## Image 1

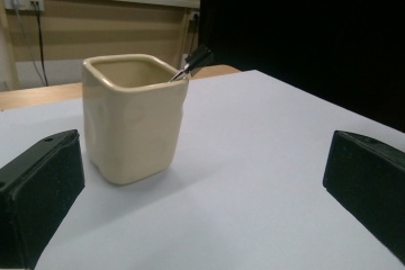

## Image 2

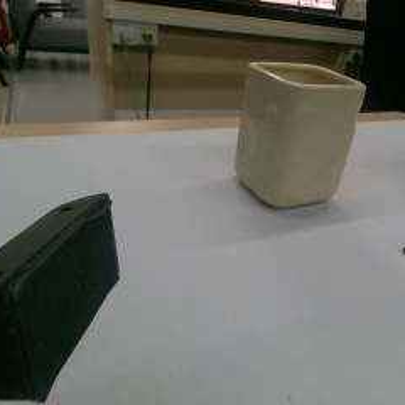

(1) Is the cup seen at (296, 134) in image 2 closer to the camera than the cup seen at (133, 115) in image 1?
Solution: no
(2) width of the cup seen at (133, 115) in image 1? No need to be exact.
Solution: 10 cm
